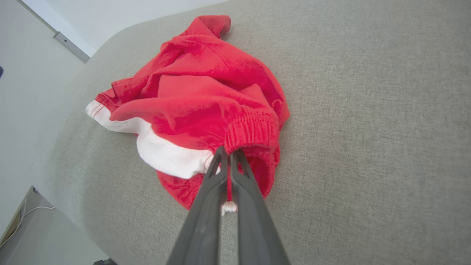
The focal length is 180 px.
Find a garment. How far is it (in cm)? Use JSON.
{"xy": [200, 102], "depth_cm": 12.9}
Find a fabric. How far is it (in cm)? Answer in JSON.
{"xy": [367, 58], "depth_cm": 16.0}
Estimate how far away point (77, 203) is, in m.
0.225
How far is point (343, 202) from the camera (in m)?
0.123
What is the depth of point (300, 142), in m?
0.149
